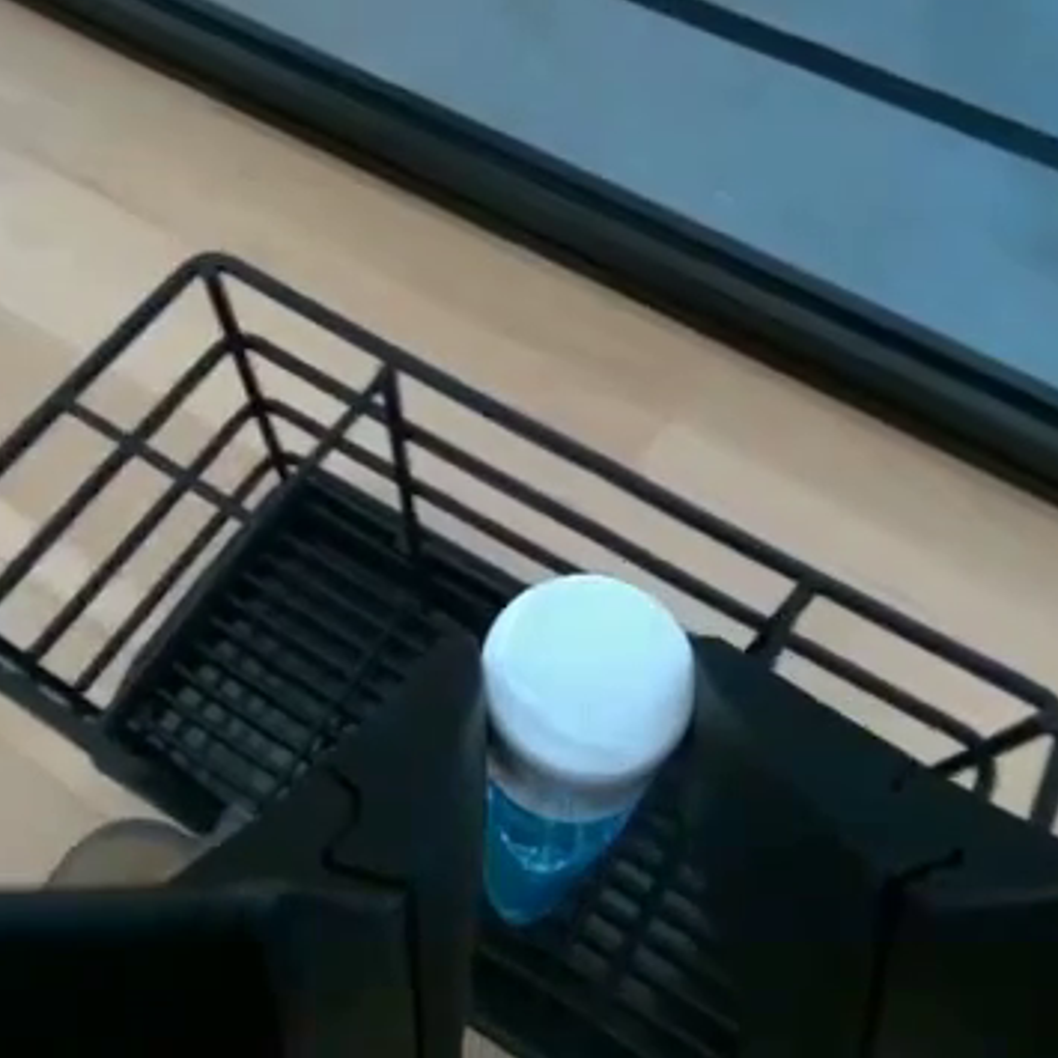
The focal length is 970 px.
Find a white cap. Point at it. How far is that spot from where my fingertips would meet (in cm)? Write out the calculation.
Where the fingertips would meet: pixel (595, 680), depth ≈ 10.9 cm
White cap: pixel (588, 648), depth ≈ 10.2 cm
Forward = object depth − fingertip depth = 10.2 − 10.9 = -0.7 cm
Right of the fingertips ≈ -0.1 cm
Down from the fingertips ≈ -0.5 cm
Distance = √(forward² + right² + down²) = √((-0.7)² + (-0.1)² + (-0.5)²) = 0.9 cm
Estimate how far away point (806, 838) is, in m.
0.07
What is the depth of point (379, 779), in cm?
7.1
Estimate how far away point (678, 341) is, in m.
0.28
